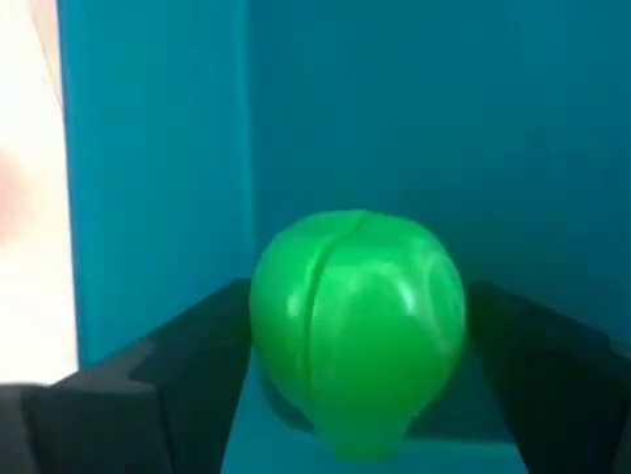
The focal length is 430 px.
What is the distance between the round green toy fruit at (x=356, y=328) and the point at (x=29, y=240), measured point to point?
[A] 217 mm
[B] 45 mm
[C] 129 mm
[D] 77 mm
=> C
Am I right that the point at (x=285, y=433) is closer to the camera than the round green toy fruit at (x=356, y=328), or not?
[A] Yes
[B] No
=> B
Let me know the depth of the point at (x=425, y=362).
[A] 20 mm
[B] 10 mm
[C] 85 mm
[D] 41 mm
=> C
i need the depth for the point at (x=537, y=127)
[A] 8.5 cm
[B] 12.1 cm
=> B
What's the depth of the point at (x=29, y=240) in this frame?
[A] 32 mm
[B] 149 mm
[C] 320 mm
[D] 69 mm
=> B
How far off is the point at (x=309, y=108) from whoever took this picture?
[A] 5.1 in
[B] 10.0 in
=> A
